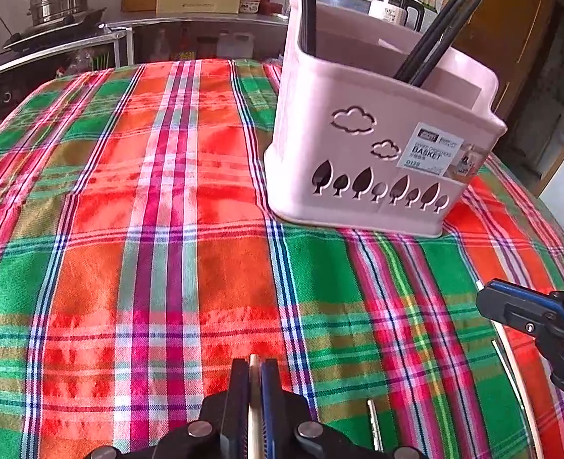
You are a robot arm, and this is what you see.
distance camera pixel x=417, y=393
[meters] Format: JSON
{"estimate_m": 0.140}

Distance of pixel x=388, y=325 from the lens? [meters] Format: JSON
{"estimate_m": 0.166}

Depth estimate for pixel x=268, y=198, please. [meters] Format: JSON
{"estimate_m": 0.221}

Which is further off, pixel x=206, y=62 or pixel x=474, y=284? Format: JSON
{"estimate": "pixel x=206, y=62"}

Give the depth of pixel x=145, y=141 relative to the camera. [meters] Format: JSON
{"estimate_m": 0.248}

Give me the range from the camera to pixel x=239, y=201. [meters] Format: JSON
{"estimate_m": 0.209}

